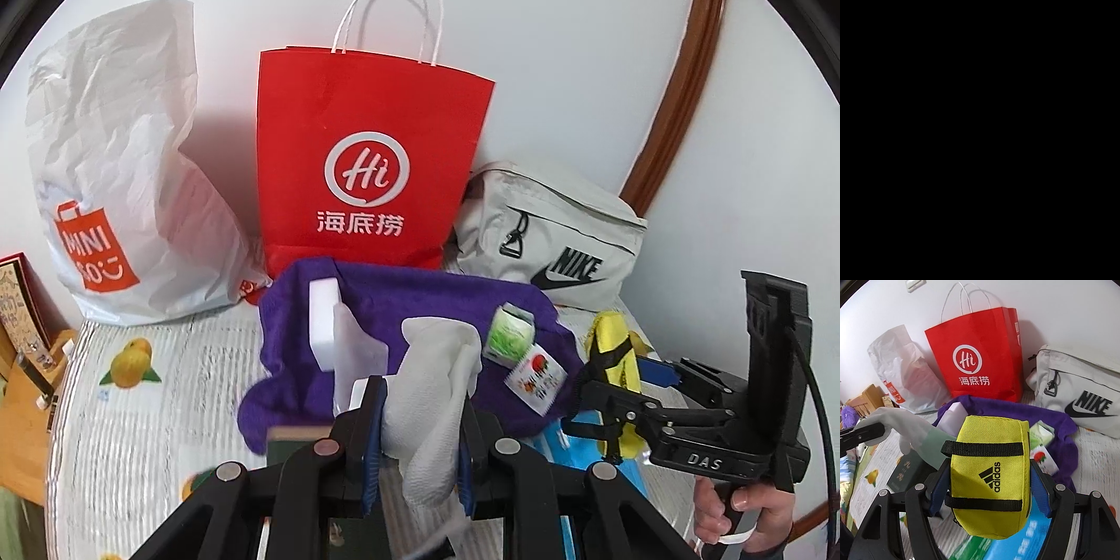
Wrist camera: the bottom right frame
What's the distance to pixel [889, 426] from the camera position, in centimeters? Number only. 15.5
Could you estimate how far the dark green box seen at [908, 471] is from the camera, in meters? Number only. 0.231
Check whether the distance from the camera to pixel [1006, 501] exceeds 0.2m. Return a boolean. False
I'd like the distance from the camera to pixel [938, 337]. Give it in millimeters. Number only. 296
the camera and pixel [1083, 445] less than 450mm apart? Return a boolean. True
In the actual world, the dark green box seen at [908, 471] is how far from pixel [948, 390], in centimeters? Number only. 31.8
